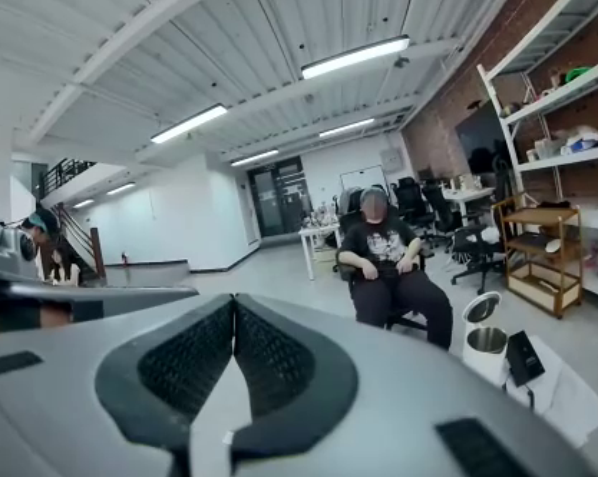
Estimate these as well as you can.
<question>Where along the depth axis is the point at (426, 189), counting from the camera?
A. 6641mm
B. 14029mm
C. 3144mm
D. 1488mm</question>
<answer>C</answer>
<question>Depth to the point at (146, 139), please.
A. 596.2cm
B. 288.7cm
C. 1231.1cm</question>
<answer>B</answer>
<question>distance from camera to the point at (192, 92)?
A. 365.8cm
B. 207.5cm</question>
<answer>B</answer>
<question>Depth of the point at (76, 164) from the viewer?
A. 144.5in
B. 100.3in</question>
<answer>A</answer>
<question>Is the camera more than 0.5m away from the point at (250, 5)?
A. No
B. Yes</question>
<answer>B</answer>
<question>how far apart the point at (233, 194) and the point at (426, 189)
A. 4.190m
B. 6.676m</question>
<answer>A</answer>
